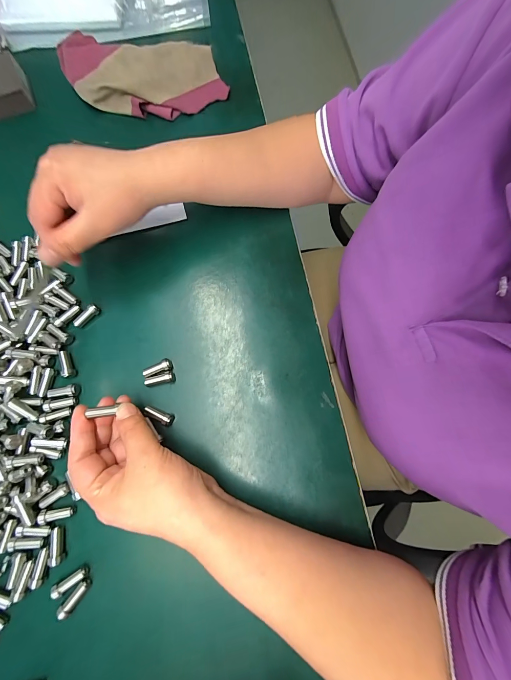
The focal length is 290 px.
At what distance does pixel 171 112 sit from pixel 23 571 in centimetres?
48.3

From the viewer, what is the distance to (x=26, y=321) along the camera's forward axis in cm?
27.8

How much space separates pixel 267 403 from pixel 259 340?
0.200 ft

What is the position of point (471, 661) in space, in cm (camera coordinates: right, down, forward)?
(12.2, 18.2, 16.1)

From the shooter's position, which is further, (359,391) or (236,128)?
(236,128)

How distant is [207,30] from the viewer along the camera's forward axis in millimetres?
374

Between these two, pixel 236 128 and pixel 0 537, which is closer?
pixel 0 537

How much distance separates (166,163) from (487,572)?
14.35 inches

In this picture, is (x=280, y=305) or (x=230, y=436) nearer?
(x=230, y=436)

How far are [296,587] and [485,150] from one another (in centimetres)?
29.7

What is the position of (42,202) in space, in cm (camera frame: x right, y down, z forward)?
(-16.1, -10.4, 21.6)

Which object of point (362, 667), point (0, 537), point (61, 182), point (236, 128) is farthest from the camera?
point (236, 128)

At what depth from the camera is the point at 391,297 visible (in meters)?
0.23

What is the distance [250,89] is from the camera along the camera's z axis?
0.35 meters

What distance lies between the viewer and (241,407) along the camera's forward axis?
26.7cm

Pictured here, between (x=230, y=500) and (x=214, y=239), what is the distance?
9.79 inches

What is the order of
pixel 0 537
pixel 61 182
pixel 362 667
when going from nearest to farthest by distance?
1. pixel 362 667
2. pixel 61 182
3. pixel 0 537

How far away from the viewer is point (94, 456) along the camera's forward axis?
0.22m

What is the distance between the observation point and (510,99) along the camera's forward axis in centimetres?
15.2

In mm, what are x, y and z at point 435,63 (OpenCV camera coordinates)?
(122, -187, 193)

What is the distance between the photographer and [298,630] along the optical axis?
0.18 metres

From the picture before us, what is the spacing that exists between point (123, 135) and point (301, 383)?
0.38 m

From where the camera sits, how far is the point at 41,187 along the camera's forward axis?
211 millimetres
